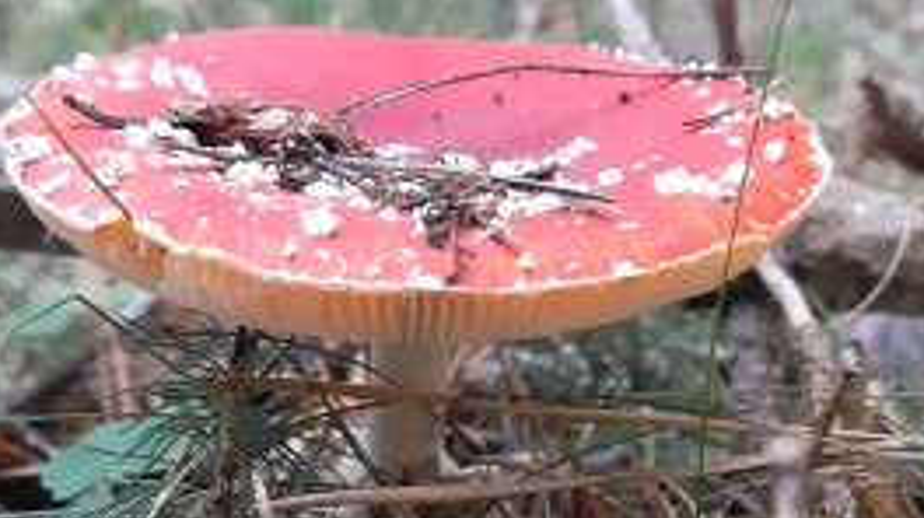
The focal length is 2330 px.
Lengthwise, the red mushroom cap comes in at around 14 cm.
The range from the camera to the small stick at (544, 71) is 48 cm.
Given the red mushroom cap and the mushroom stem, the farther one from the lens is the mushroom stem.
The estimated length of the small stick at (544, 71) is 9 cm.
The vector from the small stick at (544, 71) to the red mushroom cap at (383, 253) has a length of 11 cm.
